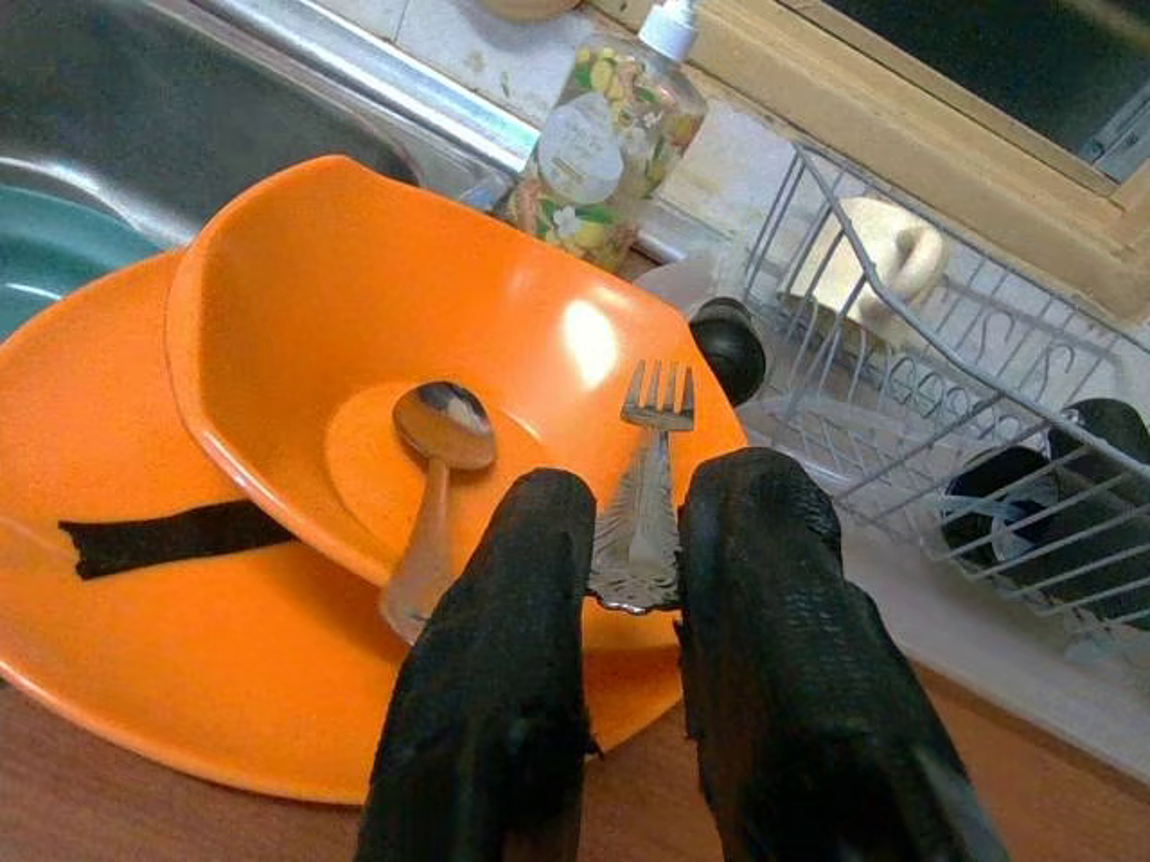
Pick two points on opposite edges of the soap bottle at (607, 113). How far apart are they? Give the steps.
Physical span ≈ 7.8 cm
Opposite edges: (562, 92), (684, 150)
Span in pixels = √((684 - 562)² + (150 - 92)²) = 135 px
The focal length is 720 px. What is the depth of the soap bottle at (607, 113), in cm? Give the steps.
Depth = focal length · physical span / span in pixels = 720 · 7.8 / 135 = 41.6 cm
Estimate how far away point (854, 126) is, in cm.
50.4
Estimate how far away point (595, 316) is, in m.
0.296
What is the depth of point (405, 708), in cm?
6.4
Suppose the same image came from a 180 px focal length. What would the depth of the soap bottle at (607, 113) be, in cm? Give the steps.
Depth = focal length · physical span / span in pixels = 180 · 7.8 / 135 = 10.4 cm
